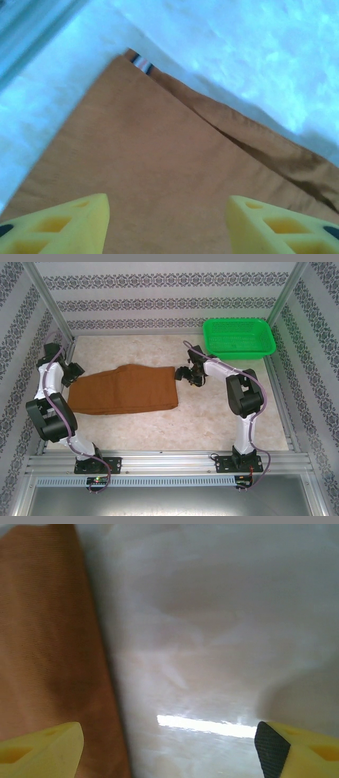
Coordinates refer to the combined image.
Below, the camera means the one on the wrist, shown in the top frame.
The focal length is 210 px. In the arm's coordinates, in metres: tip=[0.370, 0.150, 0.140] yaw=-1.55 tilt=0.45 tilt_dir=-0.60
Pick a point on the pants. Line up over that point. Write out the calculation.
Pants: at (159, 158)
Going straight down, the gripper lands at: (136, 153)
Offset right in the picture: about 0.022 m
Offset up in the picture: about -0.005 m
Picture right, in the arm's axes = (cos(yaw), sin(yaw)) = (cos(-1.55), sin(-1.55)) = (0.021, -1.000)
Picture up, in the arm's axes = (-sin(yaw), cos(yaw)) = (1.000, 0.021)
Move = offset right * picture right + offset up * picture up = 0.022 * (0.021, -1.000) + (-0.005) * (1.000, 0.021) = (-0.005, -0.022) m
Target = tip + move = (0.370, 0.150) + (-0.005, -0.022) = (0.365, 0.128) m
Length of the move = sqrt((-0.005)^2 + (-0.022)^2) = 0.023 m
Lined up to begin with (within 0.02 m)? 0.023 >= 0.02, so no
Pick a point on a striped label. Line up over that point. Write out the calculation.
Striped label: at (142, 63)
Going straight down, the gripper lands at: (136, 153)
Offset right in the picture: about 0.008 m
Offset up in the picture: about 0.087 m
Picture right, in the arm's axes = (cos(yaw), sin(yaw)) = (cos(-1.55), sin(-1.55)) = (0.021, -1.000)
Picture up, in the arm's axes = (-sin(yaw), cos(yaw)) = (1.000, 0.021)
Move = offset right * picture right + offset up * picture up = 0.008 * (0.021, -1.000) + 0.087 * (1.000, 0.021) = (0.087, -0.006) m
Target = tip + move = (0.370, 0.150) + (0.087, -0.006) = (0.457, 0.144) m
Length of the move = sqrt(0.087^2 + (-0.006)^2) = 0.087 m
Lined up to begin with (within 0.02 m)? 0.087 >= 0.02, so no
